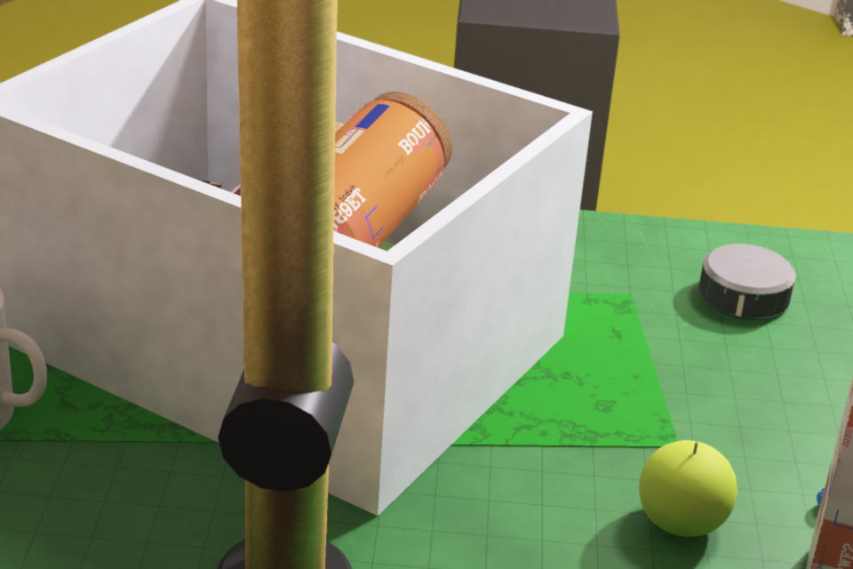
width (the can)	0.3 ft
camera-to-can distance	4.8 ft
